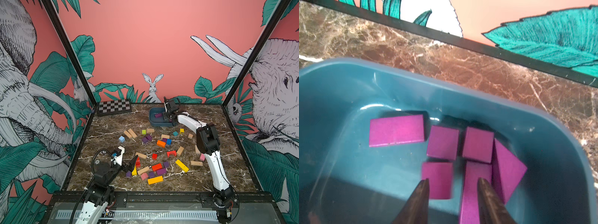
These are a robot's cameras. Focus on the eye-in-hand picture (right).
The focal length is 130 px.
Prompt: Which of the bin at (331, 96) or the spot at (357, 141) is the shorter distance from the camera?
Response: bin at (331, 96)

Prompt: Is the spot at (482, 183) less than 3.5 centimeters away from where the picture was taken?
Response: Nope

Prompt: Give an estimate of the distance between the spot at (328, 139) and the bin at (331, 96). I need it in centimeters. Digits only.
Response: 4.5

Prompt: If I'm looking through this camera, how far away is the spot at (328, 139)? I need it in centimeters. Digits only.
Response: 13.8

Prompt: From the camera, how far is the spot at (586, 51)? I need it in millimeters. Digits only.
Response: 190

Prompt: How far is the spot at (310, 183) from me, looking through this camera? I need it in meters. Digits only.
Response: 0.127

